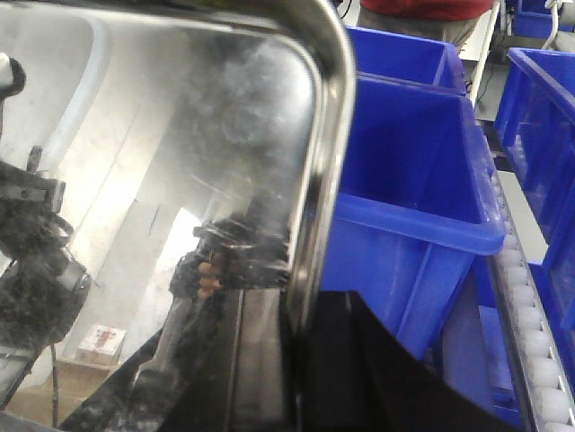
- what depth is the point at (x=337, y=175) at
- Approx. 13.0cm
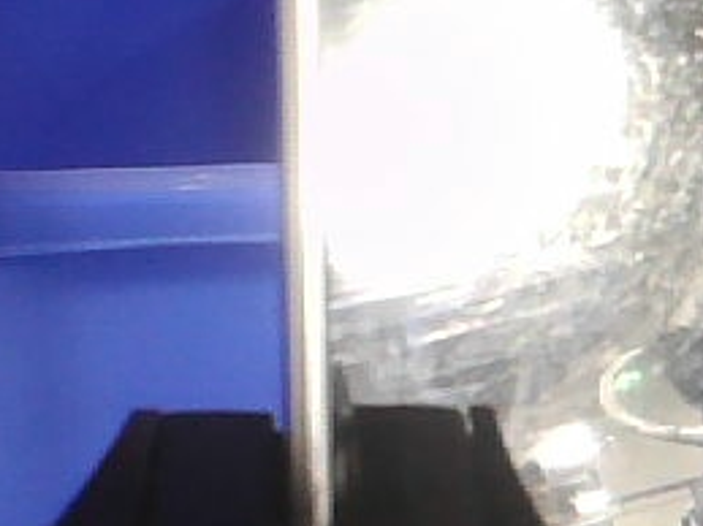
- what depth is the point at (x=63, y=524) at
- Approx. 10.0cm
